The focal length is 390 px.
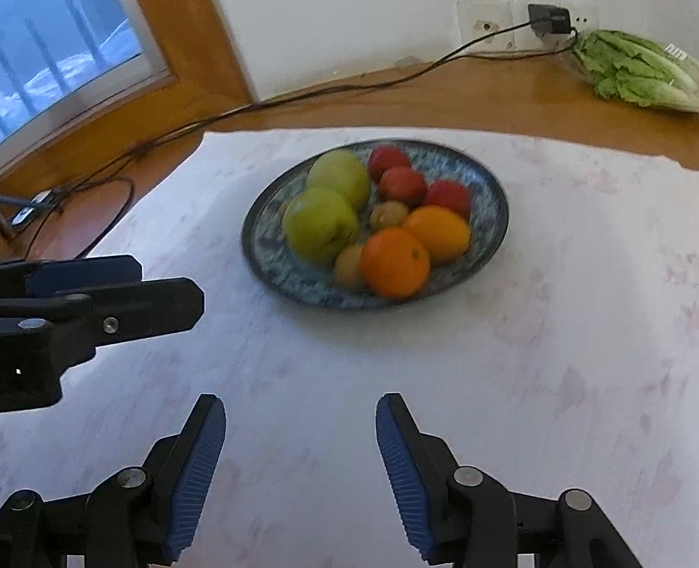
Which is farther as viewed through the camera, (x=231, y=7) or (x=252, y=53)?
(x=252, y=53)

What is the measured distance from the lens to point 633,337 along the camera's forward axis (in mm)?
164

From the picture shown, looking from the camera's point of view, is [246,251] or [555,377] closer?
[555,377]

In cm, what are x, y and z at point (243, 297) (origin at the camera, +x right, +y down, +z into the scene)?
(-6.7, 0.8, 23.9)

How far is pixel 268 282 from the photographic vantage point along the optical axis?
22.0 centimetres

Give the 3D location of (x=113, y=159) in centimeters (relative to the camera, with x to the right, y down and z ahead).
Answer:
(-37.9, -21.2, 52.7)

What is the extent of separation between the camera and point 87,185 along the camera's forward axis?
49.5 centimetres

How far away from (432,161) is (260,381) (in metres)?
0.202

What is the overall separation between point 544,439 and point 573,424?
0.64 inches

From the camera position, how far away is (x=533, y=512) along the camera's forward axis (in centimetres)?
6.9

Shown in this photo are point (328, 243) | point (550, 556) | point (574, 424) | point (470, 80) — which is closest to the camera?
point (550, 556)

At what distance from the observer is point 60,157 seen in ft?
1.672

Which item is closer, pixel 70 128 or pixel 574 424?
pixel 574 424

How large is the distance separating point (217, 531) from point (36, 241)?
511mm

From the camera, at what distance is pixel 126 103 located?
476mm

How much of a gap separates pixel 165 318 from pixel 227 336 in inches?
4.08

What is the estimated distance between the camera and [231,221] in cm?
30.1

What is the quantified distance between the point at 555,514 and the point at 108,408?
235 mm

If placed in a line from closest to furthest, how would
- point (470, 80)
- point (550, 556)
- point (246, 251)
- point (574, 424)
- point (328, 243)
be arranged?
point (550, 556) < point (574, 424) < point (328, 243) < point (246, 251) < point (470, 80)

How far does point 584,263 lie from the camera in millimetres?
203

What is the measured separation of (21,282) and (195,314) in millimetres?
90

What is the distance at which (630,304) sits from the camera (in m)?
0.177

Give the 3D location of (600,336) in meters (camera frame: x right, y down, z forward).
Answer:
(0.132, 0.025, 0.170)
